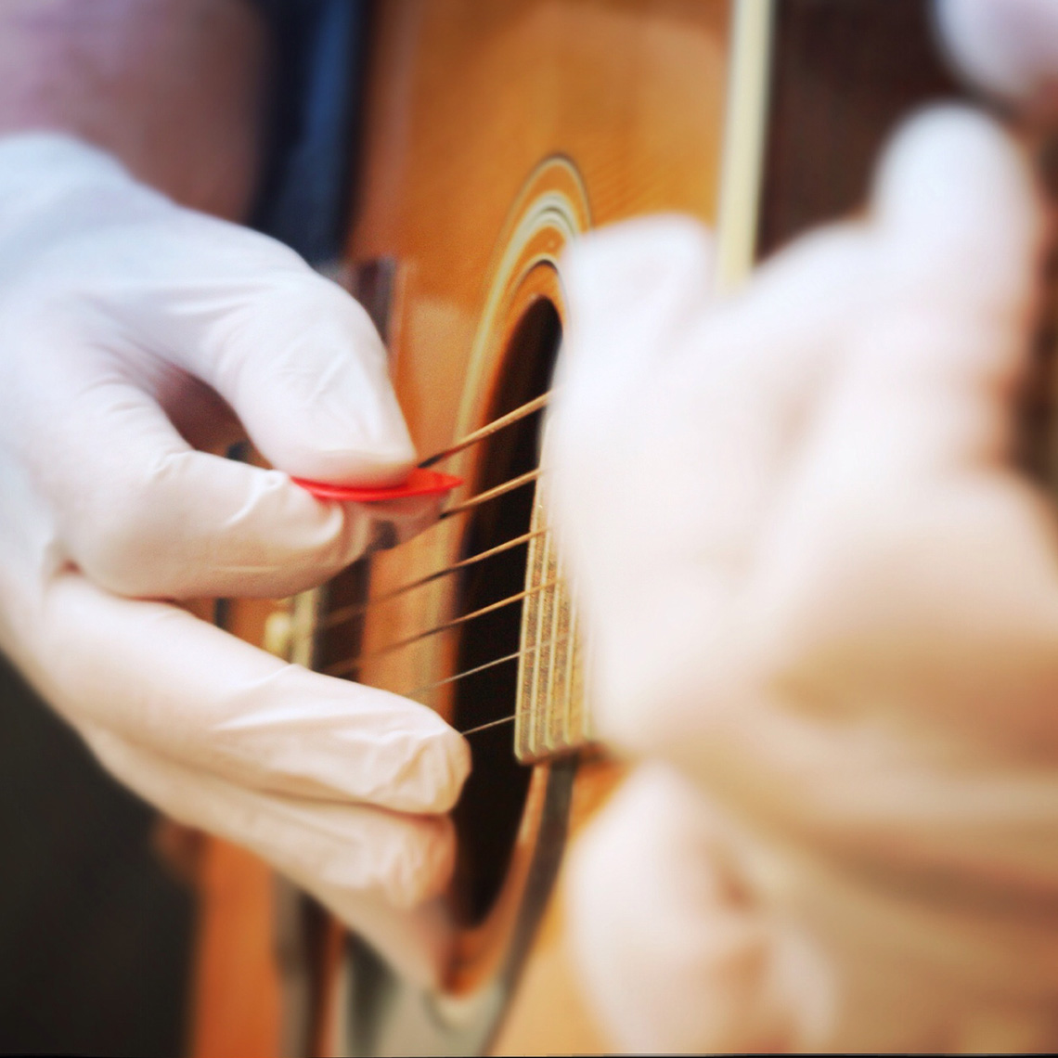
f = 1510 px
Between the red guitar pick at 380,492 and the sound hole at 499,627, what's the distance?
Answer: Around 2.9 cm, point to point.
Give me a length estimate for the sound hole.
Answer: Estimated 9.8 cm.
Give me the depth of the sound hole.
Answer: Its depth is about 23.1 cm.
